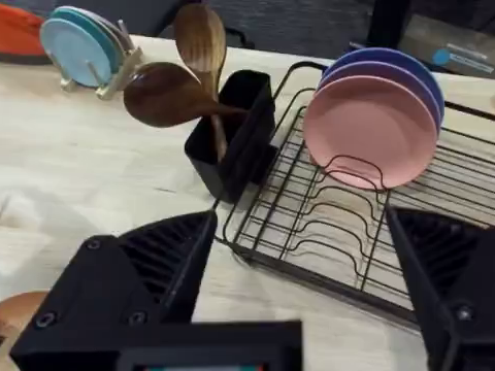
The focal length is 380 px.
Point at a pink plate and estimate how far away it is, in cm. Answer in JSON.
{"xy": [368, 123], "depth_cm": 49.8}
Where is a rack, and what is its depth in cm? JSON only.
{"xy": [306, 228], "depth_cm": 52.1}
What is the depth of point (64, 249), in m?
0.501
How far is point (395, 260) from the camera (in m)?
0.498
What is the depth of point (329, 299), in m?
0.475
